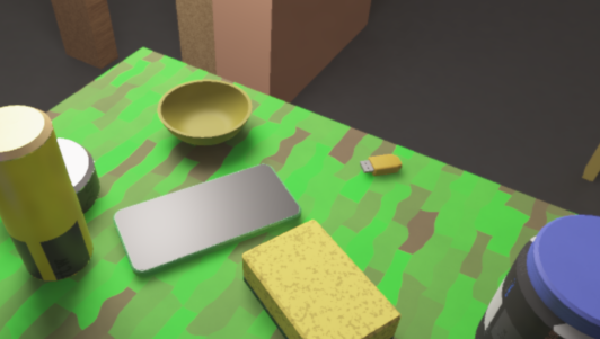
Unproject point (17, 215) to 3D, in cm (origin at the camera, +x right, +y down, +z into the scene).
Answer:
(-18.8, 3.1, 35.0)

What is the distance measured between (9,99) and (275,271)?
1876 mm

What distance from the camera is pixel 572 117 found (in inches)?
79.89

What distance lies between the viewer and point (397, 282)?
429 mm

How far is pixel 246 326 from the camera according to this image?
0.392 metres

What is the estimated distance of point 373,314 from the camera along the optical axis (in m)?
0.369

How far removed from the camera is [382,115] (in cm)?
197.6

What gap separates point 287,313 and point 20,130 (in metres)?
0.209

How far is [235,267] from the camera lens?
0.429 m

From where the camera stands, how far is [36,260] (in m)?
0.385

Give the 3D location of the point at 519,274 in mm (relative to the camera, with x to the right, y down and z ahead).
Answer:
(129, 62, 327)

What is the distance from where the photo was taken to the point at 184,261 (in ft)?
1.397
